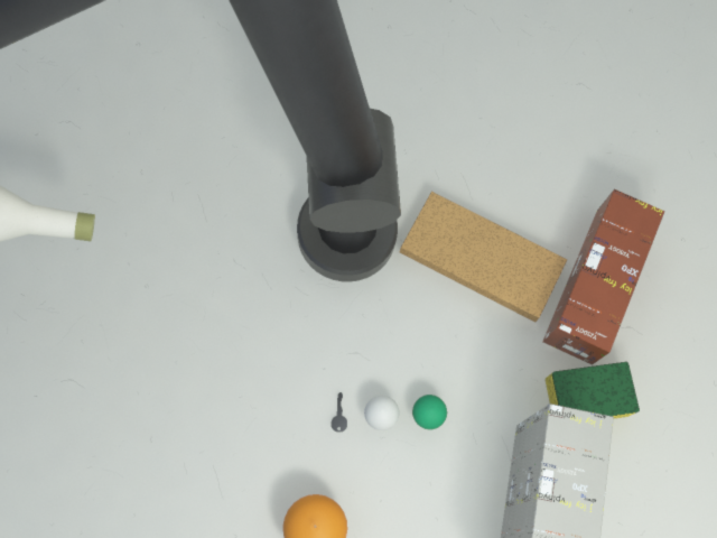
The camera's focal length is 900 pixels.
Input: Measure how far the spot at column 328, row 265 and the key at column 340, row 417 are from each other. No need to be exact.
Output: About 18 centimeters, straight-line.
Input: Measure how far the ball at column 429, row 411 and the sponge at column 595, row 389 are from each other. No need to be exact.
Output: About 19 centimeters, straight-line.
Input: Measure how far the spot at column 425, row 244 and the box at column 604, row 277 are from each other. No need to be exact.
Output: About 21 centimeters, straight-line.
